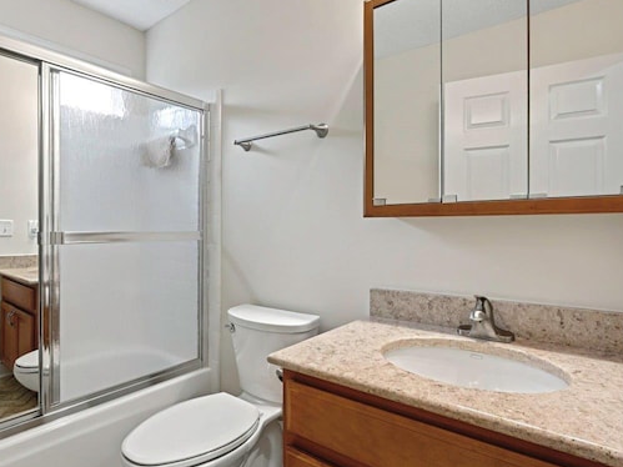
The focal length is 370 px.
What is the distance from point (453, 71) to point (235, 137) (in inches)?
45.5

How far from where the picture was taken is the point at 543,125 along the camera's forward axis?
42.5 inches

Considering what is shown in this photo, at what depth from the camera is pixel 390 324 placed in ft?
4.33

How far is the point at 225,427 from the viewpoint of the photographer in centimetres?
131

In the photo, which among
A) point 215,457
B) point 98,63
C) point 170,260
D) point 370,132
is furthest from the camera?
point 98,63

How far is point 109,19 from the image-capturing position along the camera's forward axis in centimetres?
237

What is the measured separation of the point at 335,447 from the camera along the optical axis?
34.6 inches

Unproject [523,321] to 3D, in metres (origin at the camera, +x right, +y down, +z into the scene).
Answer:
(0.65, 0.27, 1.14)

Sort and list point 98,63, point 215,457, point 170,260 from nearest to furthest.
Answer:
point 215,457 < point 170,260 < point 98,63

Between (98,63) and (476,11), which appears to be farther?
(98,63)

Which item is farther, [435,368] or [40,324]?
[40,324]

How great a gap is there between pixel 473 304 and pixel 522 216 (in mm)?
315

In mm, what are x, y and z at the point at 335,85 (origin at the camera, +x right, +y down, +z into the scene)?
(100, -633, 1587)

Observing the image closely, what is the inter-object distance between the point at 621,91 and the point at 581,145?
0.49 ft

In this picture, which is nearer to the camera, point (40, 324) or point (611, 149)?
point (611, 149)

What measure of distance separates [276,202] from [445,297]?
0.90 m

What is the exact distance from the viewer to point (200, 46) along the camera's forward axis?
216 centimetres

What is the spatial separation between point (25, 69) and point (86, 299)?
4.34 feet

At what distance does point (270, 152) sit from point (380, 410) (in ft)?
4.38

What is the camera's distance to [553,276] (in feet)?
3.69

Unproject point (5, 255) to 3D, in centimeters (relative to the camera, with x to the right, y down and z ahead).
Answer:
(-173, 12, 202)

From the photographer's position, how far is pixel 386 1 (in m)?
1.34

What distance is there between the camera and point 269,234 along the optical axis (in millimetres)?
1830
